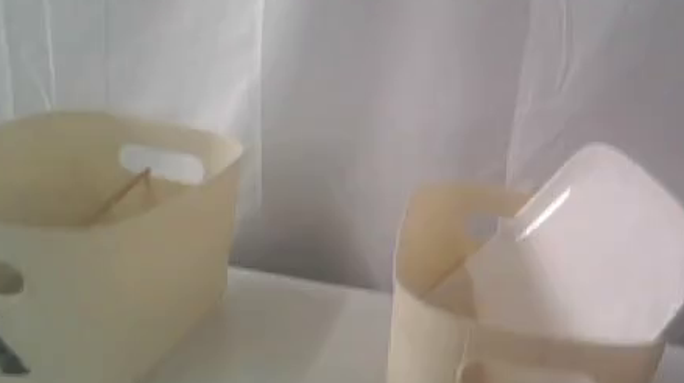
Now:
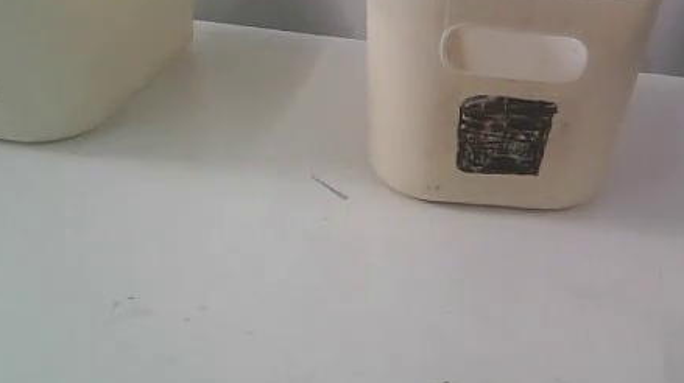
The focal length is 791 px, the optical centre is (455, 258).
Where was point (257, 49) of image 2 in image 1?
[285, 300]
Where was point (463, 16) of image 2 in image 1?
[480, 351]
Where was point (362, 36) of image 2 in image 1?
[385, 280]
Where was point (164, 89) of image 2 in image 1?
[191, 348]
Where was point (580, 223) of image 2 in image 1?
out of view
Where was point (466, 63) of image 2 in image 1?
out of view
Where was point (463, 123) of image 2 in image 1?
out of view
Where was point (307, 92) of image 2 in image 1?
[327, 355]
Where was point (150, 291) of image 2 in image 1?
out of view
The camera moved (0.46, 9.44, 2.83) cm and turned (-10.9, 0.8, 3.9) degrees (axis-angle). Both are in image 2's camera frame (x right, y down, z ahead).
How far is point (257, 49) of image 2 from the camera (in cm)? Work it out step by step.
Same point in image 1: (285, 300)
Lens distortion: small
With the camera's turn undone = (285, 300) rotated by (10.9, -0.8, -3.9) degrees = (270, 161)
Shift in y = 161 − 49 = 112 px
Pixels from centre = 161 − 258 = -97 px
Depth = (focal length × move down − pixels from centre × move ahead) / shift = (791 × 9.44 − (-97) × 2.83) / 112 = (7467.04 − (-274.51)) / 112 = 7741.55 / 112 = 69.1 cm
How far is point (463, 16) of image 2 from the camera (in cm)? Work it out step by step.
Same point in image 1: (480, 351)
Lens distortion: small
With the camera's turn undone = (480, 351) rotated by (10.9, -0.8, -3.9) degrees = (470, 199)
Shift in y = 199 − 16 = 183 px
Pixels from centre = 199 − 258 = -59 px
Depth = (focal length × move down − pixels from centre × move ahead) / shift = (791 × 9.44 − (-59) × 2.83) / 183 = (7467.04 − (-166.97)) / 183 = 7634.01 / 183 = 41.7 cm
